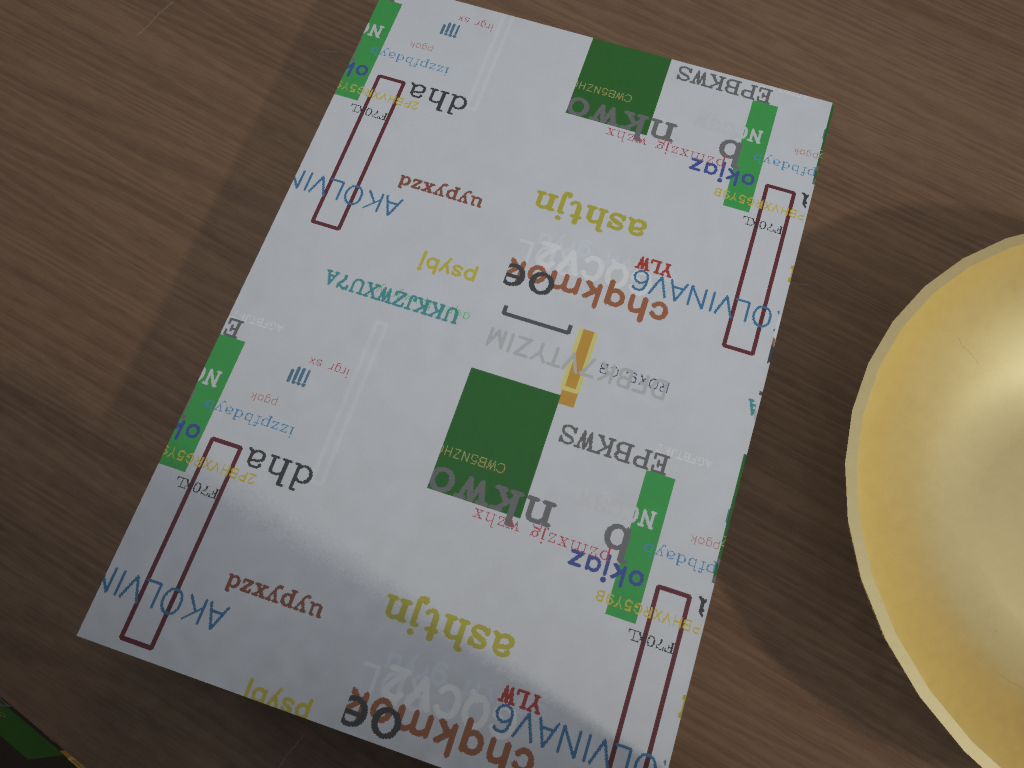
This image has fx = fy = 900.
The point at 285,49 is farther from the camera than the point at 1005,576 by 6.6 centimeters.
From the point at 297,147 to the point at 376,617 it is 17.0 centimeters.
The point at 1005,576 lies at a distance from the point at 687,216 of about 14.0 centimeters.
